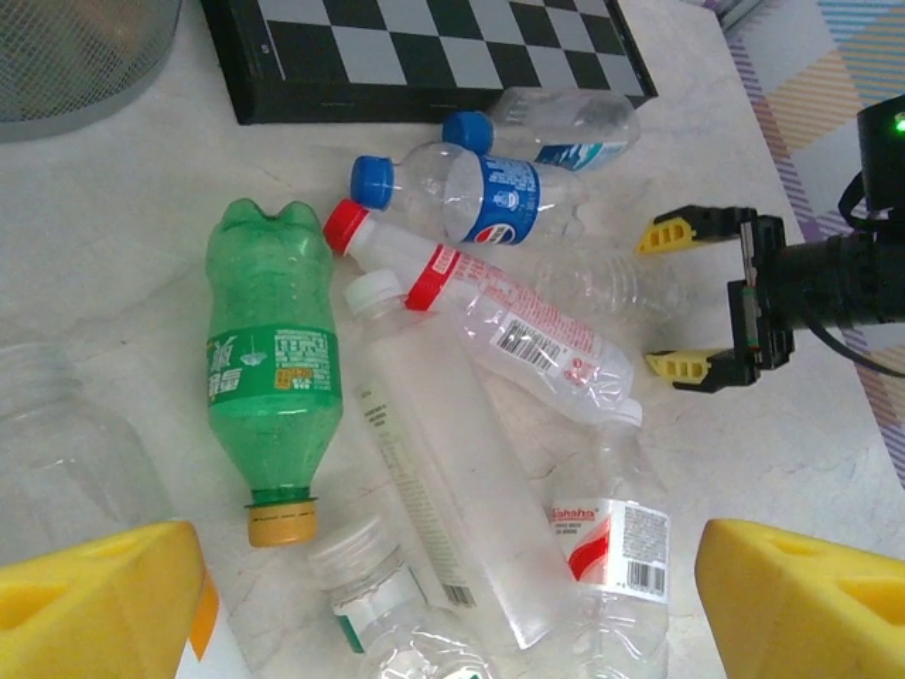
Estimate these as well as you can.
<question>whats the distance to the blue-labelled bottle at <488, 191> from the gripper fingers
[cm] Number only.</question>
<answer>27.6</answer>
<question>Along the approach vector, what's the offset from the TCP to the red-capped bottle at <488, 318> (cm)? Number only.</question>
<answer>22.2</answer>
<question>Give me the side offset to the red-capped bottle at <488, 318>, measured from the fingertips. [cm] Number only. Positive means right.</question>
<answer>2.5</answer>
<question>Looking at the image, how far left or right of the fingertips is the green bottle at <276, 375> (cm)? Number only. Positive means right.</question>
<answer>-7.2</answer>
<question>would 30 centimetres of forward travel leave the gripper short of the green bottle at <276, 375></question>
<answer>no</answer>
